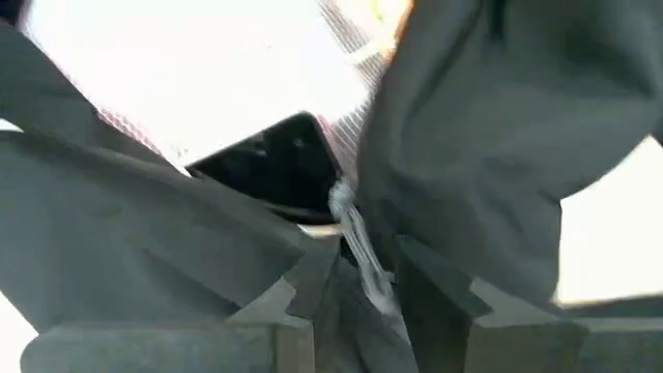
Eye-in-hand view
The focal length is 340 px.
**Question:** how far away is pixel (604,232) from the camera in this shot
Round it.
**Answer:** 0.18 meters

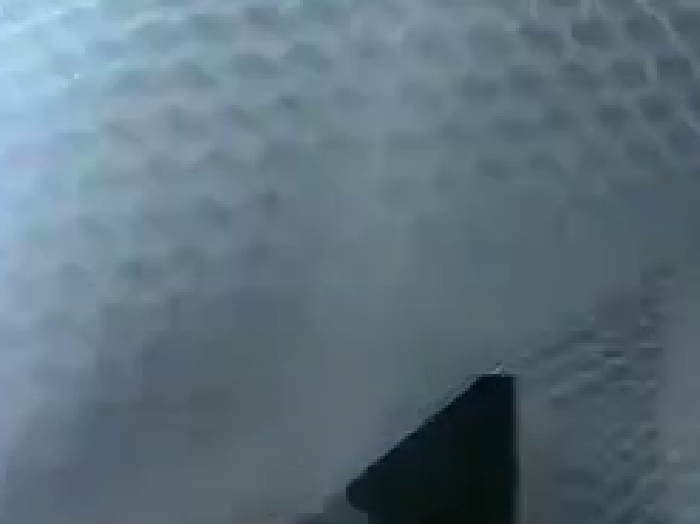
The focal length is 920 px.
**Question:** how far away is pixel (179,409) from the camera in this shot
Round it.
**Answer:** 0.10 meters

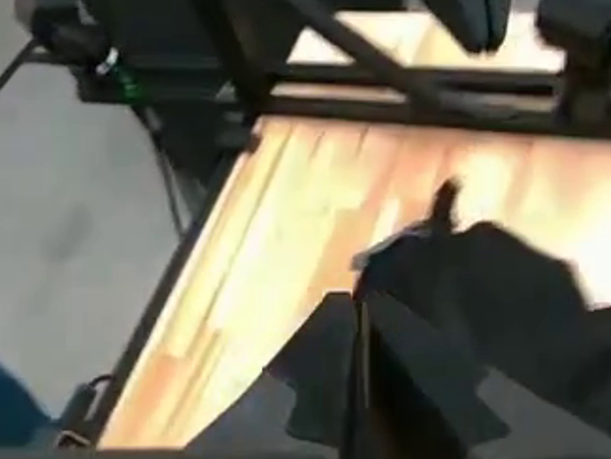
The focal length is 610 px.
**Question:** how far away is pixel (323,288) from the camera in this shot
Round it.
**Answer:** 0.59 meters

